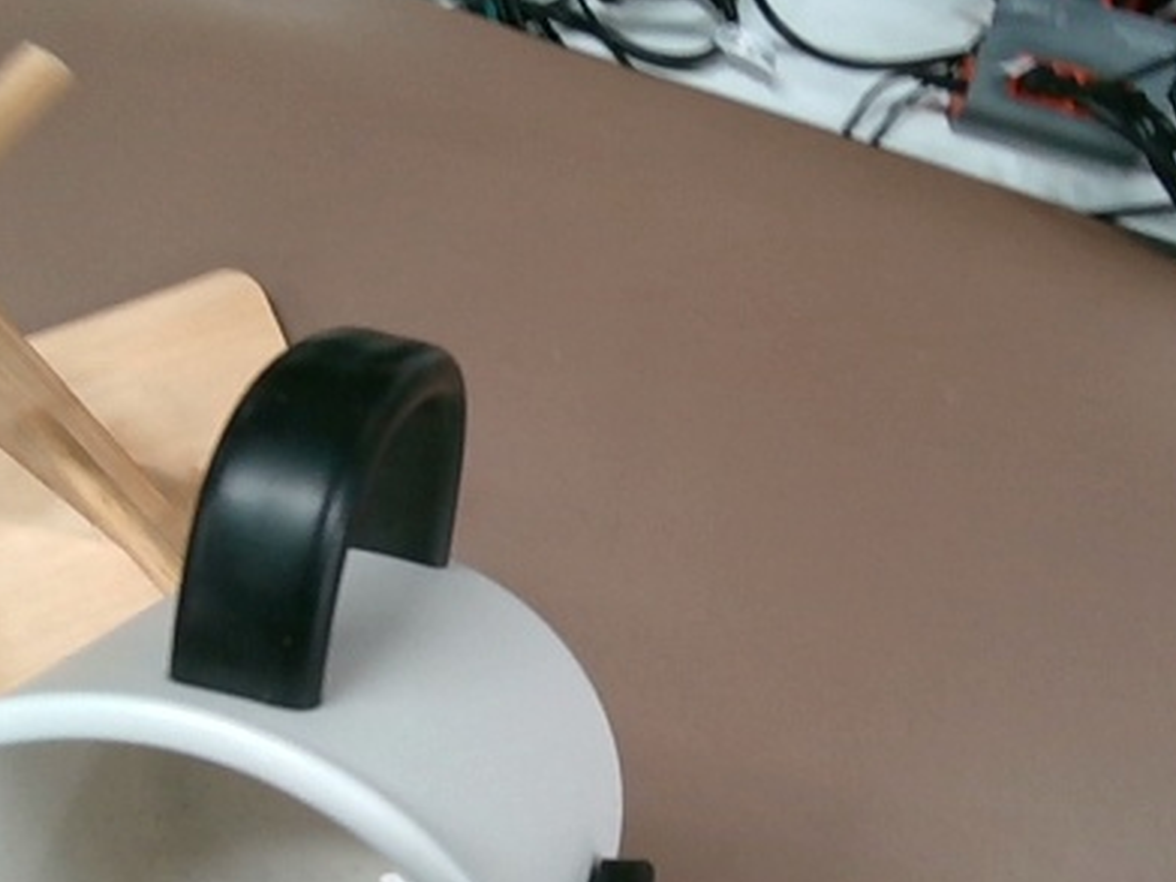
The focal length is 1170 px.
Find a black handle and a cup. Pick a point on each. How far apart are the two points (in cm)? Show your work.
Black handle: at (317, 519), depth ≈ 11.7 cm
Cup: at (392, 723), depth ≈ 12.9 cm
Offset across the image ≈ 2.3 cm
Depth offset = 12.9 - 11.7 = 1.2 cm
Straight-line distance = √(offset across the image² + depth offset²) = √(2.3² + 1.2²) = 2.6 cm
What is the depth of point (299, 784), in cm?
11.4
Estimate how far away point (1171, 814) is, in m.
0.493
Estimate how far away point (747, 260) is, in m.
0.524
